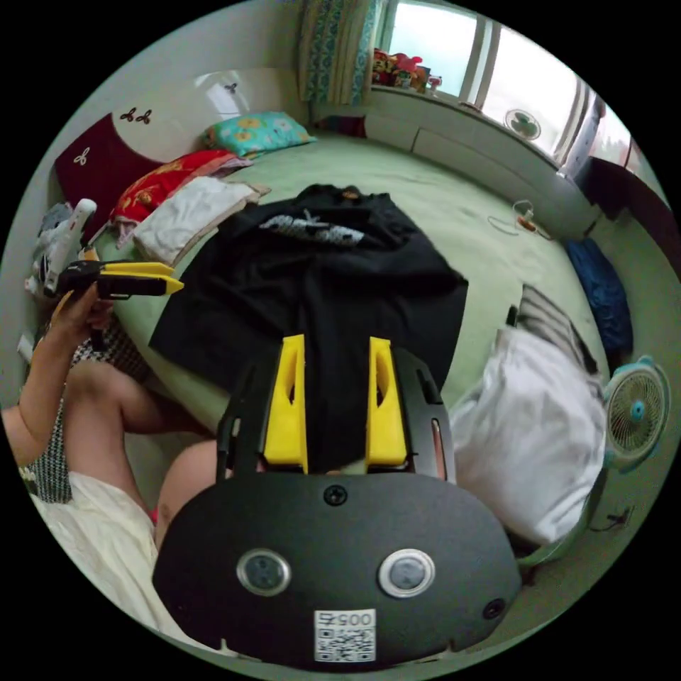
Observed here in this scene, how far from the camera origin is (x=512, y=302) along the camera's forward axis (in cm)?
33.1

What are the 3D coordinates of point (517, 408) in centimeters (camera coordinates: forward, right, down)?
(12.0, 14.3, 5.3)

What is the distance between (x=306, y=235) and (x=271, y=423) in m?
0.35

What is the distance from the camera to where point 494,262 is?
391 millimetres

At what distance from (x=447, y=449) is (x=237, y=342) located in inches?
10.85

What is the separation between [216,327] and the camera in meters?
0.27

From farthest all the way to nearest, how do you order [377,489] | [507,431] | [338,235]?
[338,235] > [507,431] > [377,489]

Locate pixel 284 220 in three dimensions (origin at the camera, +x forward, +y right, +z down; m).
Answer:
(0.322, -0.110, -0.232)

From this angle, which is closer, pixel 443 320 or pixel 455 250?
pixel 443 320

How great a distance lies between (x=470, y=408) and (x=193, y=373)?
343 millimetres

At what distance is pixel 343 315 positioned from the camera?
27.9 cm

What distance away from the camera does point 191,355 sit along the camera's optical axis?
0.814ft

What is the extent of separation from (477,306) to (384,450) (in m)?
0.36

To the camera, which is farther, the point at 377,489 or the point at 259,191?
the point at 259,191

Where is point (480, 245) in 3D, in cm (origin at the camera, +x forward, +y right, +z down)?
(41.7, 36.7, -26.6)

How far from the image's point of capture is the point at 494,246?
430 millimetres

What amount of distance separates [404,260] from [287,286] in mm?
202

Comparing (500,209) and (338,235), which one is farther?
(500,209)

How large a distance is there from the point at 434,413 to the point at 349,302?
23.5cm

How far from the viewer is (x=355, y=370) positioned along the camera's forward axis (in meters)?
0.24

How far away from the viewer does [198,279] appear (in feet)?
0.98

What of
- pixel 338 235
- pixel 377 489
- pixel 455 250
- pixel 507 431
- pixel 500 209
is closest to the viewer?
pixel 377 489

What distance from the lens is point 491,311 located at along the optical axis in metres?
0.31
